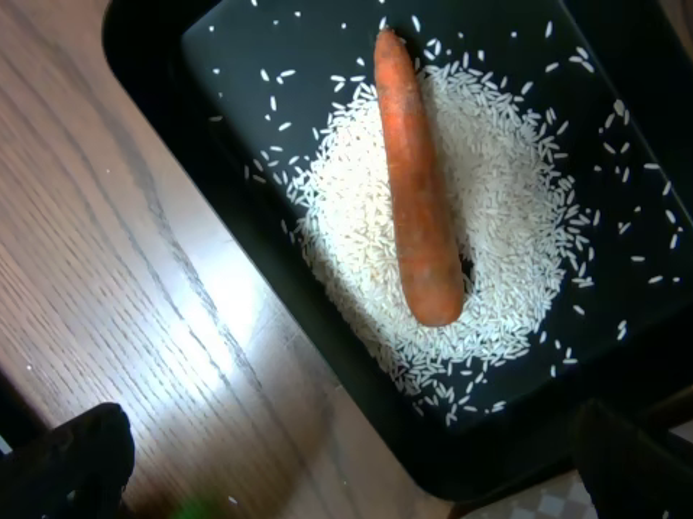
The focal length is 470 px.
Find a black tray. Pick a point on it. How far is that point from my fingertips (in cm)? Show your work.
Where the fingertips would meet: pixel (343, 427), depth ≈ 9.5 cm
Black tray: pixel (670, 132), depth ≈ 20.3 cm
Forward = object depth − fingertip depth = 20.3 − 9.5 = 10.8 cm
Right of the fingertips ≈ 14.2 cm
Down from the fingertips ≈ -9.0 cm
Distance = √(forward² + right² + down²) = √(10.8² + 14.2² + (-9.0)²) = 20.0 cm
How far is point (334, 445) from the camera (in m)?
0.265
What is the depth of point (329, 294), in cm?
24.3
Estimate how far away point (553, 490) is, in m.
0.256
